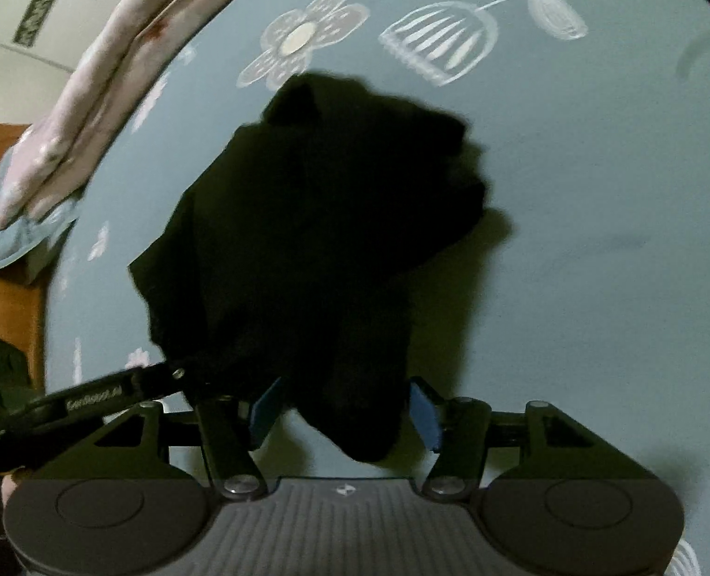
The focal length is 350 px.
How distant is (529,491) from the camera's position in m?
0.05

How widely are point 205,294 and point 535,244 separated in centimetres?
19.9

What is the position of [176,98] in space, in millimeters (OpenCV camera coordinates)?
(-313, -341, 488)

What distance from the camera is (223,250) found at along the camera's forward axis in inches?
7.46

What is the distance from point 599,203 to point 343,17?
31.3 centimetres

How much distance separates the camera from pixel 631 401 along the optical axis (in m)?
0.12

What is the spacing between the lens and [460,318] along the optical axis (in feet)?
0.60

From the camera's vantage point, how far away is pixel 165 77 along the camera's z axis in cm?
57.6

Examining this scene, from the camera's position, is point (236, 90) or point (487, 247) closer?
point (487, 247)

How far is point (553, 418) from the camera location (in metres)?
0.08

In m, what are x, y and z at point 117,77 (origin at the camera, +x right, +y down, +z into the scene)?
(-0.562, -0.515, 0.567)

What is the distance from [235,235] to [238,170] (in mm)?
38

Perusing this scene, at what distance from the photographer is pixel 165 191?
1.359 feet

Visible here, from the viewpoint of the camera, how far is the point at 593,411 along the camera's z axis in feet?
0.44

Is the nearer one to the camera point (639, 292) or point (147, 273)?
point (639, 292)

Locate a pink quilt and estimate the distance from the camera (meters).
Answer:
(101, 77), 0.545 meters

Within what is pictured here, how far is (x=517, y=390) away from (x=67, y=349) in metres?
0.96

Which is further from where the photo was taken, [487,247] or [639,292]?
[487,247]
